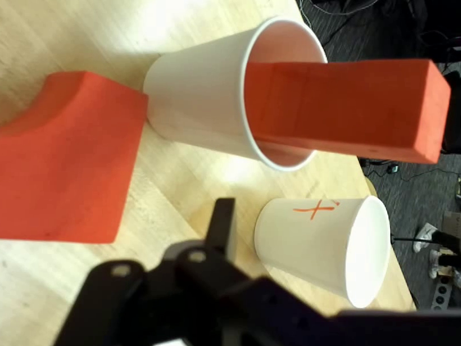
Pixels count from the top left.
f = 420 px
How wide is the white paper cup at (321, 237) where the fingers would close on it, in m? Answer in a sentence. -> The width across the white paper cup at (321, 237) works out to 0.067 m.
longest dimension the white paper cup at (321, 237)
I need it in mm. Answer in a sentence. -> Taking its longest dimension, the white paper cup at (321, 237) measures about 109 mm.
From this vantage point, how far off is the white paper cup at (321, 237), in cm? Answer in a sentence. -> The camera is separated from the white paper cup at (321, 237) by 30.0 cm.
